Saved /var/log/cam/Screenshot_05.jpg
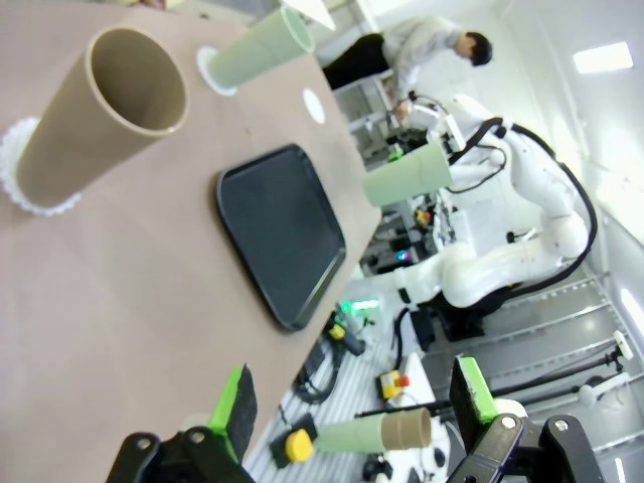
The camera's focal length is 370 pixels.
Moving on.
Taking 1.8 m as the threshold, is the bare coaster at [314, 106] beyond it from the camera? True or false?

false

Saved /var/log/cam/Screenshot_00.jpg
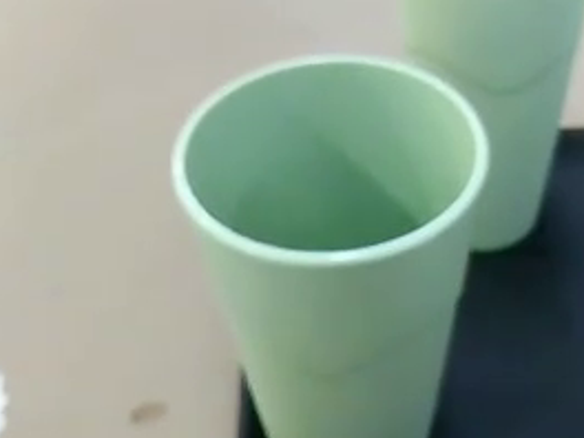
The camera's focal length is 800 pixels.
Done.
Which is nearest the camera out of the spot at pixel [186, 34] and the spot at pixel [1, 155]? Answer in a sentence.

Between the spot at pixel [186, 34] and the spot at pixel [1, 155], the one closer to the camera is the spot at pixel [1, 155].

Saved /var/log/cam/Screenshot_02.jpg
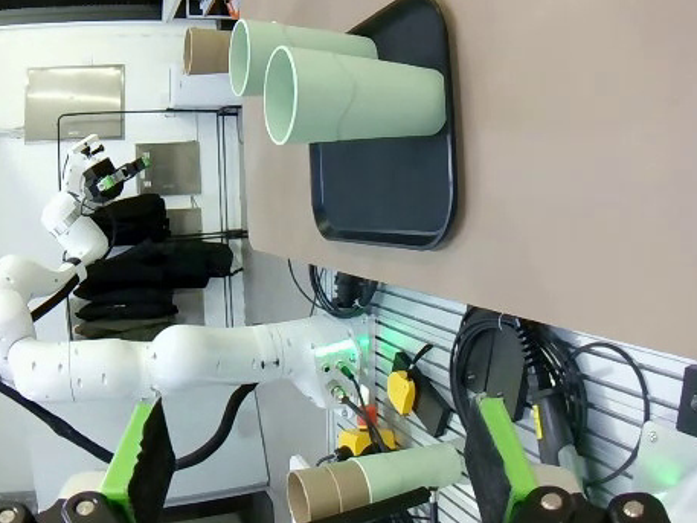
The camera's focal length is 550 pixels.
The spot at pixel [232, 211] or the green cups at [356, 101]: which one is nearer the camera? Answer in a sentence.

Measured from the camera, the closer of the spot at pixel [232, 211] and the green cups at [356, 101] is the green cups at [356, 101].

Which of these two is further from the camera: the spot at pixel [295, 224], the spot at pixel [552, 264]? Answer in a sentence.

Of the spot at pixel [295, 224] and the spot at pixel [552, 264], the one farther from the camera is the spot at pixel [295, 224].

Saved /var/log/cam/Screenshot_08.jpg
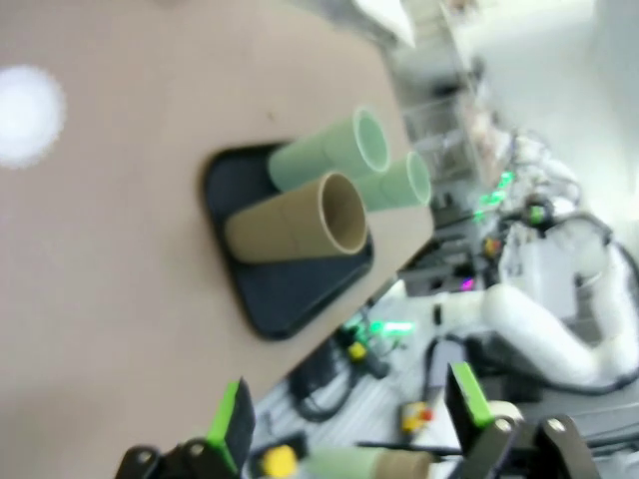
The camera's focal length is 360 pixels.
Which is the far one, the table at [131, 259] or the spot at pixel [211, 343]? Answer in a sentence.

Of the table at [131, 259] and the spot at pixel [211, 343], the one sitting further away is the spot at pixel [211, 343].

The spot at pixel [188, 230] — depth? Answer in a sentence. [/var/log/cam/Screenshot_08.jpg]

The range from the camera to the spot at pixel [188, 230] is 0.40 m.

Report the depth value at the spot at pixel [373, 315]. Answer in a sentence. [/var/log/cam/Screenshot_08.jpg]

Along the camera's viewing axis, the spot at pixel [373, 315] is 0.96 m out.

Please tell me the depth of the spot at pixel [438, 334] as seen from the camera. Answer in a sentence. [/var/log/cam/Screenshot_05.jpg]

From where the picture was taken, the spot at pixel [438, 334] is about 3.23 m away.

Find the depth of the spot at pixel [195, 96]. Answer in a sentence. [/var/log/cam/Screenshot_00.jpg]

From where the picture was taken, the spot at pixel [195, 96] is about 0.51 m away.

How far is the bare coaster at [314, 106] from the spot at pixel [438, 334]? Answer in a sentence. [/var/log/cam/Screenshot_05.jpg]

distance from the bare coaster at [314, 106] to the spot at pixel [438, 334] is roughly 2.82 m

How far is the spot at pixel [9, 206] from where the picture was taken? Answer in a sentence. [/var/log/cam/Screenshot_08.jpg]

The distance from the camera to the spot at pixel [9, 206] is 0.24 m.

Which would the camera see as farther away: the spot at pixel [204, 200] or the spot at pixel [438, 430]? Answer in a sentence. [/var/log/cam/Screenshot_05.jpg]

From the camera's viewpoint, the farther of the spot at pixel [204, 200] and the spot at pixel [438, 430] is the spot at pixel [438, 430].

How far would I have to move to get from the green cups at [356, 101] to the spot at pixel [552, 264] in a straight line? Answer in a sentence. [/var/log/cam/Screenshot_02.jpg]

Measured in 3D, the distance from the green cups at [356, 101] to the spot at pixel [552, 264] is 0.21 m.

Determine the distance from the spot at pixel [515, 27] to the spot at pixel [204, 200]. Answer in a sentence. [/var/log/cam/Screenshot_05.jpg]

distance from the spot at pixel [515, 27] to the spot at pixel [204, 200] is roughly 5.05 m

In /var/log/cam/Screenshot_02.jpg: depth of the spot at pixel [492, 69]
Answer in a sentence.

The picture puts the spot at pixel [492, 69] at a depth of 0.44 m.

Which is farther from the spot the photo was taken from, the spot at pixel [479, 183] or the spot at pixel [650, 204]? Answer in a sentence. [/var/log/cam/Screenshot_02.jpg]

For the spot at pixel [479, 183] versus the spot at pixel [650, 204], the deeper object is the spot at pixel [479, 183].

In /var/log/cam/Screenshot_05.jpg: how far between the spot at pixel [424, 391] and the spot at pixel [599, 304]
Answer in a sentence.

The distance separating the spot at pixel [424, 391] and the spot at pixel [599, 304] is roughly 3.43 m.

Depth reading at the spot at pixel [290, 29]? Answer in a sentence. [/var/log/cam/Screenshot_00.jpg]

Judging by eye, the spot at pixel [290, 29] is 0.56 m from the camera.

